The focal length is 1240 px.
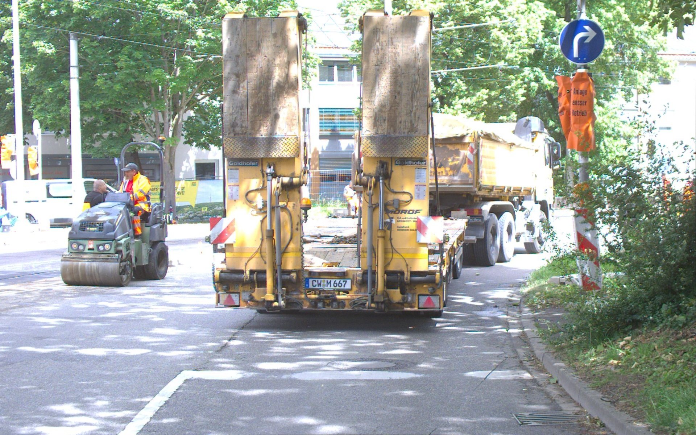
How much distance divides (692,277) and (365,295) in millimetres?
3994

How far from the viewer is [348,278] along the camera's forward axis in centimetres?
1330

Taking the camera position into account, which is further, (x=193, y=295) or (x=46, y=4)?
(x=46, y=4)

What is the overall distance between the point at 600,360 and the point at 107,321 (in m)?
6.98

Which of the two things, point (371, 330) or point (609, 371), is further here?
point (371, 330)

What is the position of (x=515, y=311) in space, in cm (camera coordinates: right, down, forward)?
(225, 129, 1646)

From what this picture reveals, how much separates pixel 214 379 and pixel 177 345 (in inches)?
93.8

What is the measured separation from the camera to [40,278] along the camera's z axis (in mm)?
21734

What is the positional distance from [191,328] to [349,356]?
2.99 meters

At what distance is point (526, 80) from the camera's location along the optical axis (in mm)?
57009

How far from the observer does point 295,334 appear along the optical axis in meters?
13.6

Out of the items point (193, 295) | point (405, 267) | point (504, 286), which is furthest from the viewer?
point (504, 286)

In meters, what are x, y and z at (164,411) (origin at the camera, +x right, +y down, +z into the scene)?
(-1.29, 1.40, 8.85)

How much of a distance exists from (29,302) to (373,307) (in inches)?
234

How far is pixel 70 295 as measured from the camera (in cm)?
1822

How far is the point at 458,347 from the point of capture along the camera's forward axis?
12.7m

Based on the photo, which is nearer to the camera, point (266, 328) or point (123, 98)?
point (266, 328)

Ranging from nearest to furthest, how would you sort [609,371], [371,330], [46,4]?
[609,371] → [371,330] → [46,4]

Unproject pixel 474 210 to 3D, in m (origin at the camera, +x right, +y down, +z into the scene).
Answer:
(2.53, -0.04, 24.37)

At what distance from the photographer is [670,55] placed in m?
71.4

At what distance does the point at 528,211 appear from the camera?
2865 cm

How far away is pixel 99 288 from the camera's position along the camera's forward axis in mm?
19415

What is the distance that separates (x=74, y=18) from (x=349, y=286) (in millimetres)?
35877
